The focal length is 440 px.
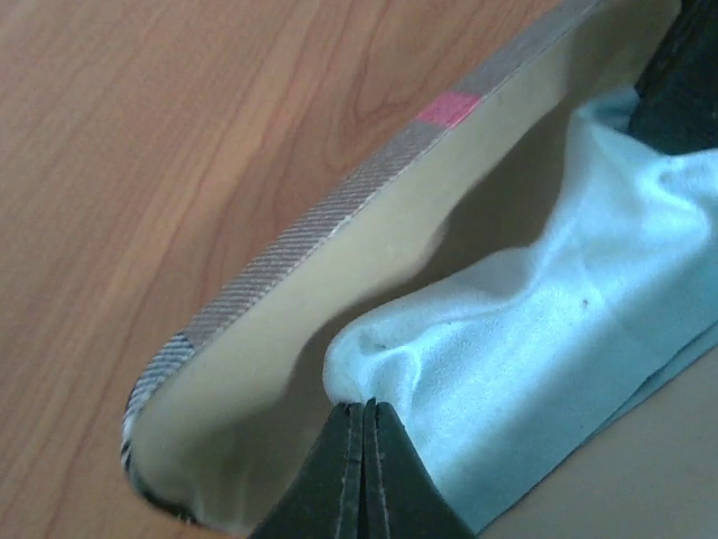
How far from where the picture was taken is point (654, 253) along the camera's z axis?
0.11 m

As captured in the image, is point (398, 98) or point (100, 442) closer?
point (100, 442)

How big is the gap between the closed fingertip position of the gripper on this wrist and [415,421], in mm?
12

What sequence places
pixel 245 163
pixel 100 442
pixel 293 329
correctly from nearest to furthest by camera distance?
pixel 293 329, pixel 100 442, pixel 245 163

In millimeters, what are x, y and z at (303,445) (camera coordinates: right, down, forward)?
(-11, 38, 96)

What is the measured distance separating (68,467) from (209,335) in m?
0.07

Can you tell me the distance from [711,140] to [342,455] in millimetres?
102

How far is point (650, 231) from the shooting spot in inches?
4.28

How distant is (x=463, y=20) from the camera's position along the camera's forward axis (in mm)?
156

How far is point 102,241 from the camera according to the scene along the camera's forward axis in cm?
14.0

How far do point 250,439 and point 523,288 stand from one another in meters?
0.07

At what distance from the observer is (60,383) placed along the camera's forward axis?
12.8 centimetres

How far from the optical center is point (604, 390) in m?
0.10

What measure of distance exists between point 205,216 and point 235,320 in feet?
0.20

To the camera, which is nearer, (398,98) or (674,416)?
(674,416)

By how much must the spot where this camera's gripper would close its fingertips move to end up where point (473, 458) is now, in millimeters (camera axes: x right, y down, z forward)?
(25, 7, 3)

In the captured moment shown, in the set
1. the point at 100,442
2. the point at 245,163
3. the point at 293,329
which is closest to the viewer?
the point at 293,329

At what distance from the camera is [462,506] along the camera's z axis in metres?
0.10

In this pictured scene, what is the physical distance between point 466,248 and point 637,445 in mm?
60

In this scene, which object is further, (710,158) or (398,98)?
(398,98)

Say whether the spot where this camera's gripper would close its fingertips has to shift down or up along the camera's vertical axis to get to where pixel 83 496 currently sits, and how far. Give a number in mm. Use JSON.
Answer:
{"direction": "down", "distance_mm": 27}

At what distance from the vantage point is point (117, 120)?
153 mm

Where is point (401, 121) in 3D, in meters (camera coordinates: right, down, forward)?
(0.015, -0.050, 0.146)

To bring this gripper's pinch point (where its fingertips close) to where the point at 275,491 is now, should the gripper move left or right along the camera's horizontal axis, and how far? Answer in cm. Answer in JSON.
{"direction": "left", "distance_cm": 1.9}

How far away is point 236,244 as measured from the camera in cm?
13.7

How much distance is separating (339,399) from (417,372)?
1.8 centimetres

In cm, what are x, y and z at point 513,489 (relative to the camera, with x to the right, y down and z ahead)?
(3.6, 5.0, 9.9)
